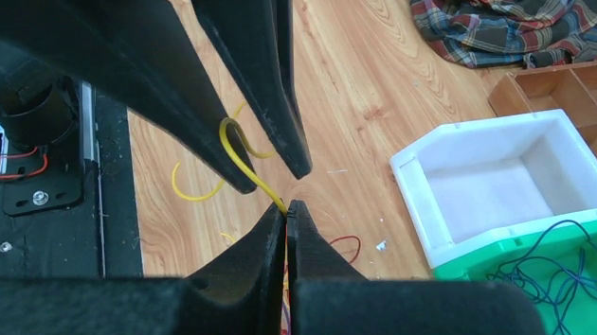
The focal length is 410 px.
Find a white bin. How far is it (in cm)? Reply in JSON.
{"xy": [503, 175], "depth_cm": 46.3}
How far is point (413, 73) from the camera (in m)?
0.544
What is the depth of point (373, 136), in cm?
48.1
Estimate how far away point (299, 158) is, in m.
0.130
